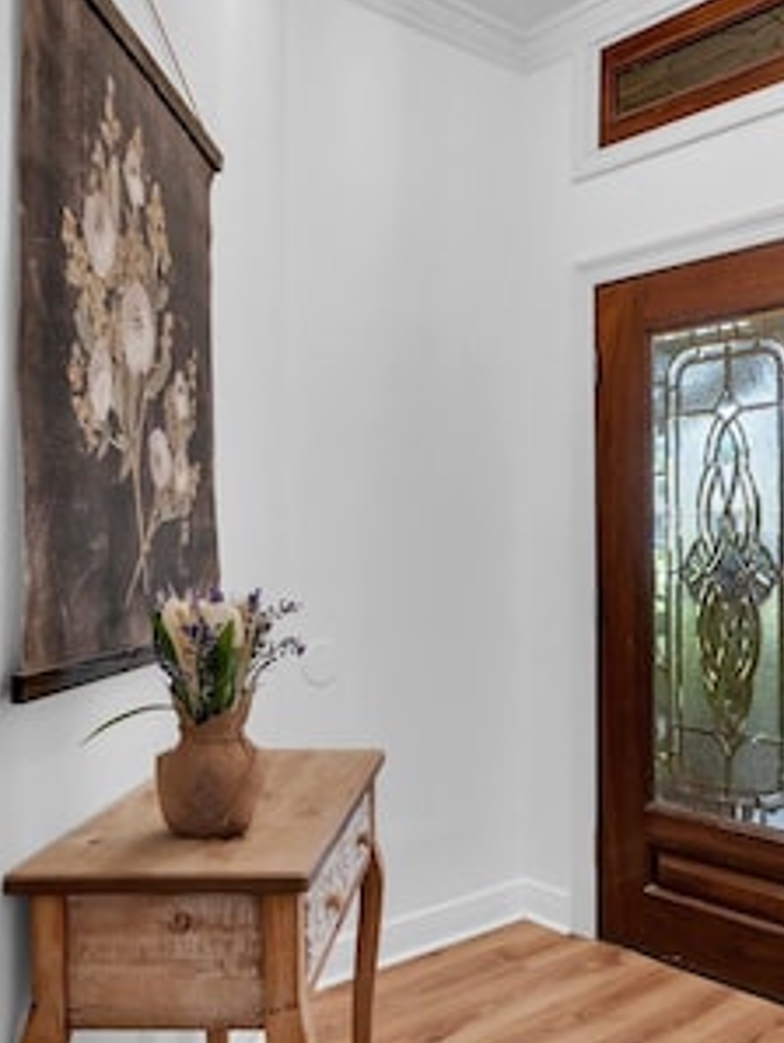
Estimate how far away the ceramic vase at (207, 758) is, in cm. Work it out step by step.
Opposite edges: (243, 694), (242, 836)
True size ≈ 18.8 cm
Apparent size = √((243 - 242)² + (836 - 694)²) = 142 px
Focal length ≈ 1000 px
Distance = focal length × true size / apparent size = 1000 × 18.8 / 142 = 132.4 cm
